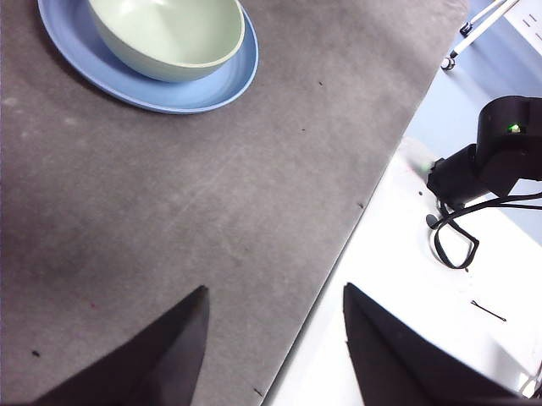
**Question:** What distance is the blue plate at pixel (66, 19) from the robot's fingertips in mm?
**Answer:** 346 millimetres

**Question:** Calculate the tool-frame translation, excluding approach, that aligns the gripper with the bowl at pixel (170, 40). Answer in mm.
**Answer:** 111 millimetres to the left, then 90 millimetres up

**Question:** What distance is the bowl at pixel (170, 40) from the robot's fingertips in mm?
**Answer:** 355 millimetres

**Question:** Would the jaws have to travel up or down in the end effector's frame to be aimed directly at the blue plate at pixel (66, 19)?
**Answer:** up

